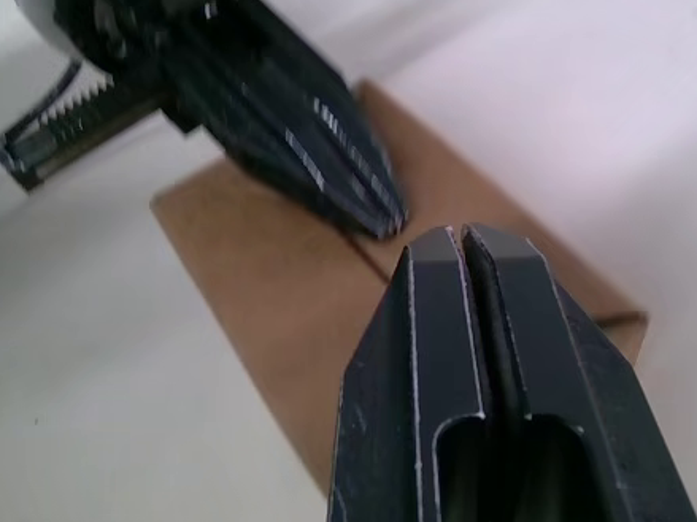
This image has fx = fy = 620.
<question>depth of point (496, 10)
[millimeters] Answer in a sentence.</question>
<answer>From where the picture was taken, point (496, 10) is about 289 millimeters away.</answer>
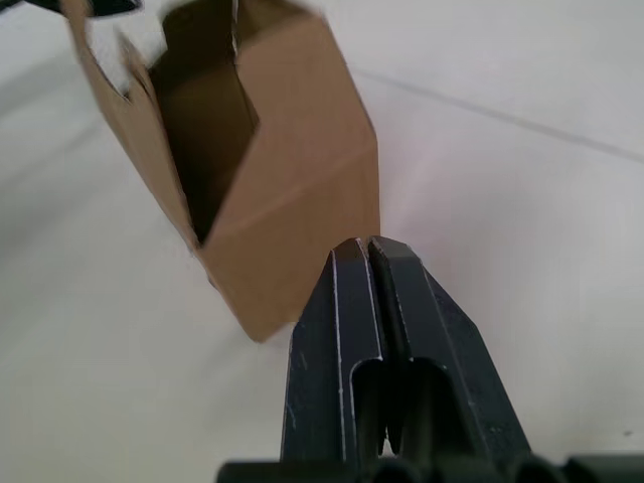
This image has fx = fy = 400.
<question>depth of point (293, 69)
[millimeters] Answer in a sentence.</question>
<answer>From where the picture was taken, point (293, 69) is about 123 millimeters away.</answer>
